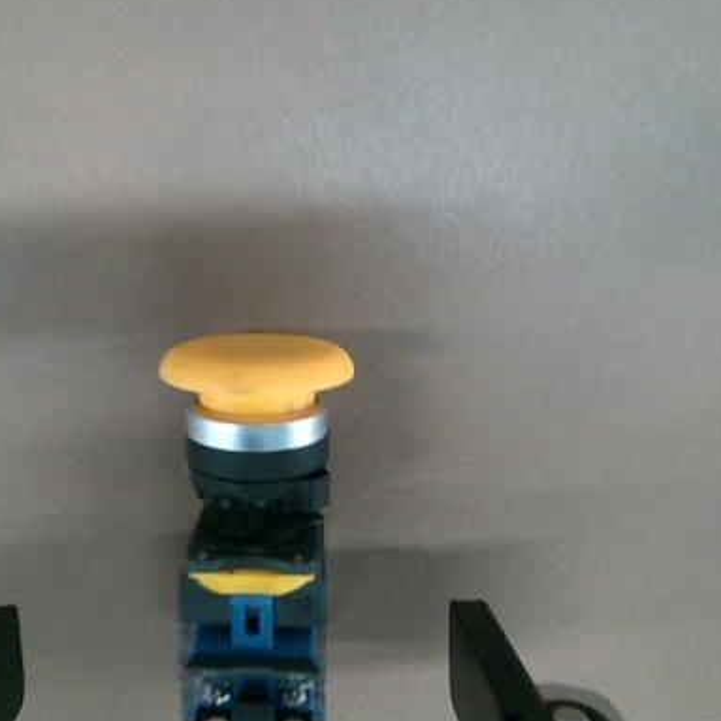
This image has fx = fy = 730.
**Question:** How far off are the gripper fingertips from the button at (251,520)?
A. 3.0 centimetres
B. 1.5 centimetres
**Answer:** A

